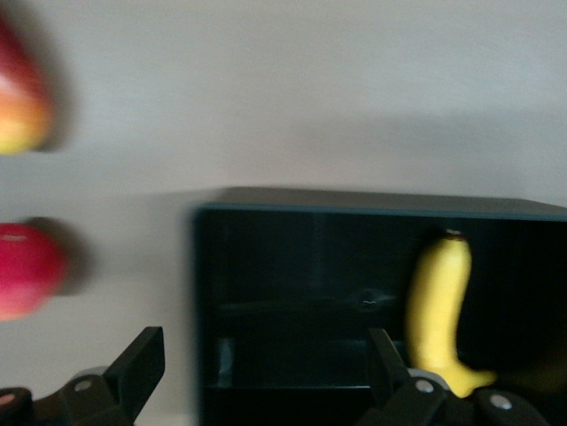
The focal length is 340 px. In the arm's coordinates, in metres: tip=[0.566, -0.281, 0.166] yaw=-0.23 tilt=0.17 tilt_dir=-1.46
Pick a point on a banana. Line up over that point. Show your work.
Banana: pixel (438, 306)
Where the gripper would land: (265, 239)
Error right in the image ≈ 0.157 m
Error up in the image ≈ -0.058 m
Image right, in the arm's axes = (cos(yaw), sin(yaw)) = (cos(-0.23), sin(-0.23)) = (0.974, -0.228)
Image up, in the arm's axes = (-sin(yaw), cos(yaw)) = (0.228, 0.974)
Move = error right * image right + error up * image up = 0.157 * (0.974, -0.228) + (-0.058) * (0.228, 0.974) = (0.140, -0.092) m
New position = tip + move = (0.566, -0.281) + (0.140, -0.092) = (0.706, -0.373) m
Distance to move = sqrt(0.140^2 + (-0.092)^2) = 0.168 m
Lined up before the move (within 0.02 m)? 0.168 >= 0.02, so no
